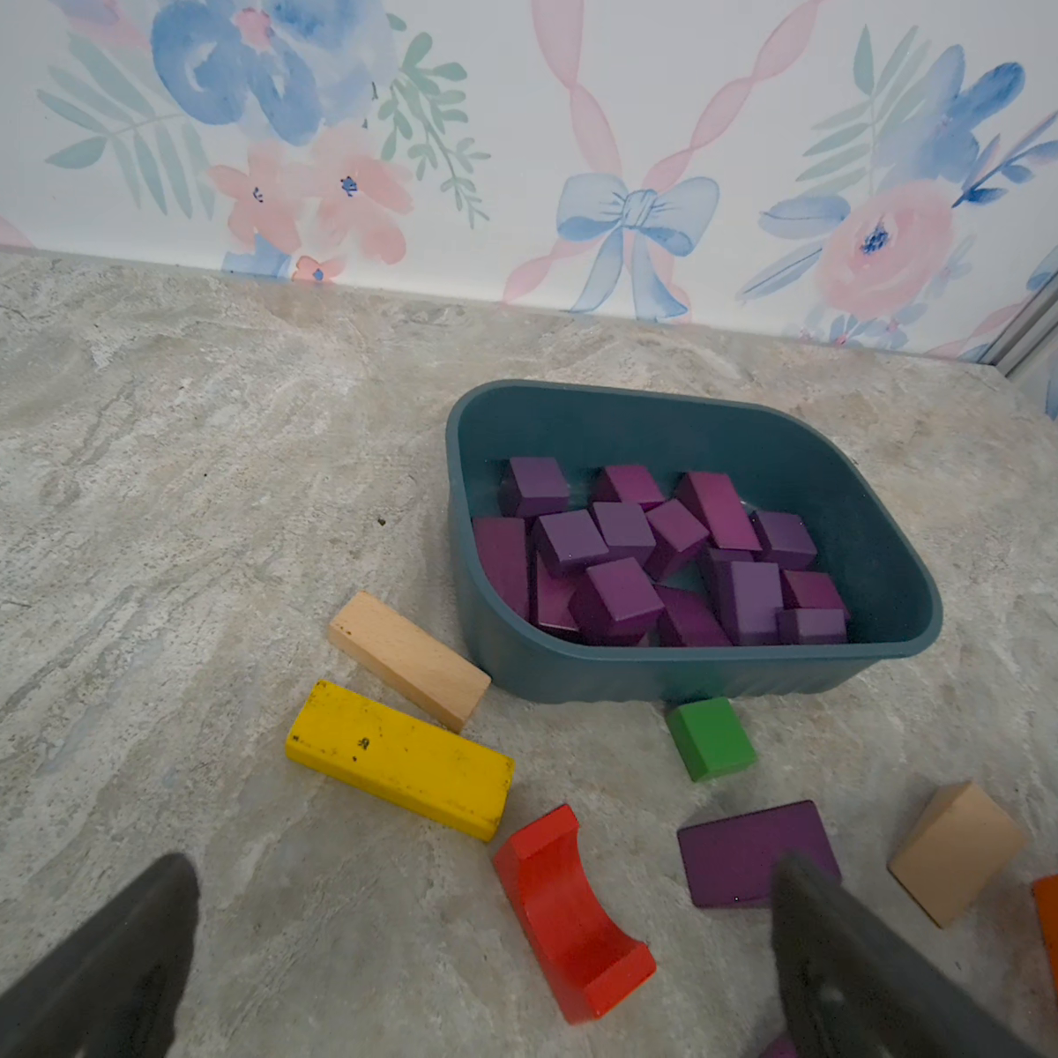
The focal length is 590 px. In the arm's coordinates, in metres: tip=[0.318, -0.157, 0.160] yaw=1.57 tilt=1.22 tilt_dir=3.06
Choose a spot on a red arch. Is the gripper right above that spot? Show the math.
Red arch: at (553, 900)
Where the gripper would land: (394, 1003)
Offset right in the image ≈ 0.055 m
Offset up in the image ≈ 0.029 m
Image right, in the arm's axes = (cos(yaw), sin(yaw)) = (cos(1.57), sin(1.57)) = (0.001, 1.000)
Image up, in the arm's axes = (-sin(yaw), cos(yaw)) = (-1.000, 0.001)
Move = offset right × image right + offset up × image up = 0.055 × (0.001, 1.000) + 0.029 × (-1.000, 0.001) = (-0.029, 0.055) m
Goal = tip + move = (0.318, -0.157) + (-0.029, 0.055) = (0.289, -0.102) m
Length of the move = √((-0.029)² + 0.055²) = 0.062 m
Lined up (within 0.02 m)? 0.062 ≥ 0.02, so no
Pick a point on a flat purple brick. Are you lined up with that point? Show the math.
Flat purple brick: at (734, 847)
Where the gripper would land: (394, 1003)
Offset right in the image ≈ 0.130 m
Offset up in the image ≈ 0.047 m
Image right, in the arm's axes = (cos(yaw), sin(yaw)) = (cos(1.57), sin(1.57)) = (0.001, 1.000)
Image up, in the arm's axes = (-sin(yaw), cos(yaw)) = (-1.000, 0.001)
Move = offset right × image right + offset up × image up = 0.130 × (0.001, 1.000) + 0.047 × (-1.000, 0.001) = (-0.047, 0.130) m
Goal = tip + move = (0.318, -0.157) + (-0.047, 0.130) = (0.271, -0.027) m
Length of the move = √((-0.047)² + 0.130²) = 0.138 m
Lined up (within 0.02 m)? 0.138 ≥ 0.02, so no
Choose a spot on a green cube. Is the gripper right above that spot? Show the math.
Green cube: at (708, 736)
Where the gripper would land: (394, 1003)
Offset right in the image ≈ 0.134 m
Offset up in the image ≈ 0.094 m
Image right, in the arm's axes = (cos(yaw), sin(yaw)) = (cos(1.57), sin(1.57)) = (0.001, 1.000)
Image up, in the arm's axes = (-sin(yaw), cos(yaw)) = (-1.000, 0.001)
Move = offset right × image right + offset up × image up = 0.134 × (0.001, 1.000) + 0.094 × (-1.000, 0.001) = (-0.094, 0.134) m
Goal = tip + move = (0.318, -0.157) + (-0.094, 0.134) = (0.224, -0.023) m
Length of the move = √((-0.094)² + 0.134²) = 0.164 m
Lined up (within 0.02 m)? 0.164 ≥ 0.02, so no
